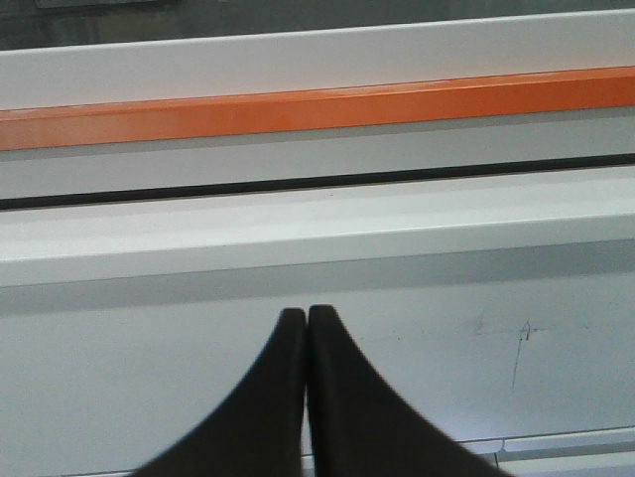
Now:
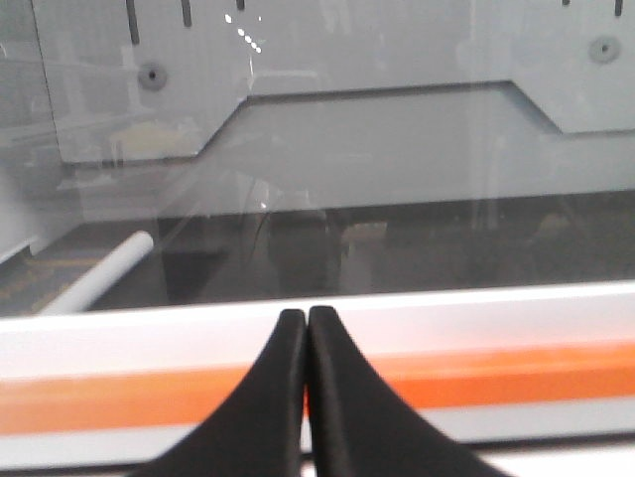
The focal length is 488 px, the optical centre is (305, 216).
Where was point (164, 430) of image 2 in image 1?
[175, 154]
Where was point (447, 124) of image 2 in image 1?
out of view
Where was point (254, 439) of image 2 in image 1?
on the gripper
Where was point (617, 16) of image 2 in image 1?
out of view
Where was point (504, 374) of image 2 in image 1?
[462, 90]
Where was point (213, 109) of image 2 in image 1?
out of view
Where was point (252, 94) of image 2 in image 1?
out of view
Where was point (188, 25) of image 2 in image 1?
out of view
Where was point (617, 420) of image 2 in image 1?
[559, 145]
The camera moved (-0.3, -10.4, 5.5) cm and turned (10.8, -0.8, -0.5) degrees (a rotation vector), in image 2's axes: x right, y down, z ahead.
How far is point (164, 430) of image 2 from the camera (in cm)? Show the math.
In image 1: (175, 154)
Lens distortion: small
Corrected for the turn = (175, 154) rotated by (-10.8, 0.8, 0.5) degrees = (183, 245)
Disparity in y = 245 - 430 = -185 px
Pixels from centre = 245 - 216 = 29 px
Depth = (focal length * move down - pixels from centre * move ahead) / disparity = (488 * (-10.4) - 29 * 5.5) / (-185) = (-5075.2 - 159.5) / (-185) = -5234.7 / (-185) = 28.3 cm
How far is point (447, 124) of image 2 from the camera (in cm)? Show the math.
In image 1: out of view, so can't triangulate
Depth by eye ≈ 98.1 cm
